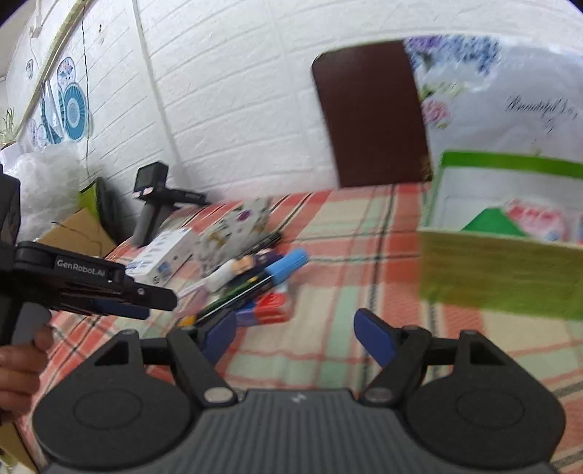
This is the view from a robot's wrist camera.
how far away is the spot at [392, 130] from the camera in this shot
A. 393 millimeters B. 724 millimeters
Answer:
A
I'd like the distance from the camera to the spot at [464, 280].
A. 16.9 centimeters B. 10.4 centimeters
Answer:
A
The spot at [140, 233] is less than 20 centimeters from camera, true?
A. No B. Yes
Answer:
A
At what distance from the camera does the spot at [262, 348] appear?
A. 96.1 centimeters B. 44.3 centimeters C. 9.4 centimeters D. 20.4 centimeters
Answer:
D
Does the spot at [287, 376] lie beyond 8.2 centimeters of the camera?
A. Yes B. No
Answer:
A
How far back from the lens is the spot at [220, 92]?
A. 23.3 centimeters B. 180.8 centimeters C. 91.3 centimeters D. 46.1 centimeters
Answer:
D
